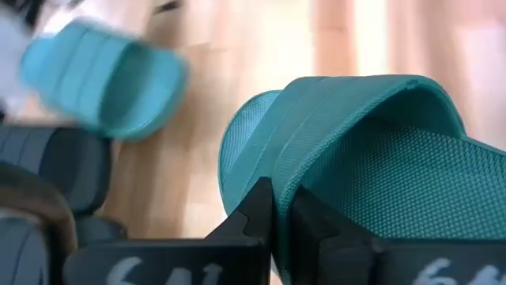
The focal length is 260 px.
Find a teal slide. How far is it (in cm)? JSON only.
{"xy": [107, 79], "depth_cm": 23.8}
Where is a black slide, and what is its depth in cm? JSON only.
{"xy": [64, 153], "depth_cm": 24.8}
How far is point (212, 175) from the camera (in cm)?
28.0
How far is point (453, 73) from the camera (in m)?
0.224
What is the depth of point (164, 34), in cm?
37.1
